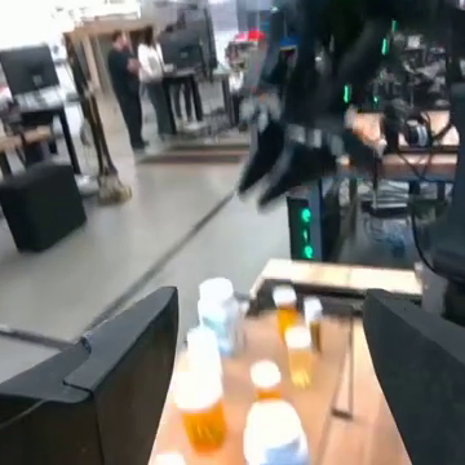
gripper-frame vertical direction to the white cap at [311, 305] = down
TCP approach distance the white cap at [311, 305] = 33.7 cm
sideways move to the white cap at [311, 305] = right by 7.1 cm
